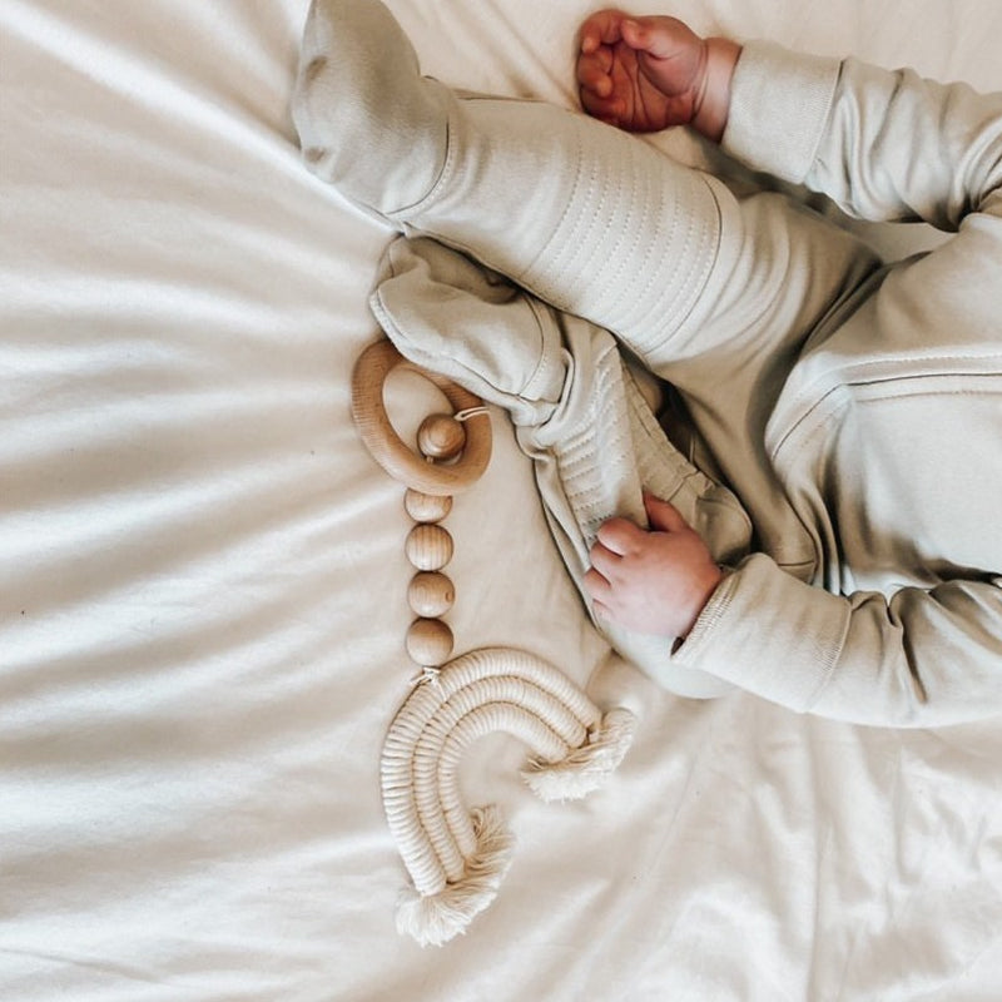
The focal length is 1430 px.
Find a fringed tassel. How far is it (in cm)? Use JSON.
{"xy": [462, 891], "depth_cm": 61.9}
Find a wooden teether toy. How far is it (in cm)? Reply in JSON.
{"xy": [462, 681], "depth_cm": 62.5}
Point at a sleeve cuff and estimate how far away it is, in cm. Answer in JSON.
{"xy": [769, 634], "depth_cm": 63.4}
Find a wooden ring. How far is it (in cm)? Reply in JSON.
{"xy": [393, 444], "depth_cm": 58.9}
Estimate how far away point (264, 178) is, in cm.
56.0
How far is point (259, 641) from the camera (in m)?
0.573
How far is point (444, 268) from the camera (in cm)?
60.1
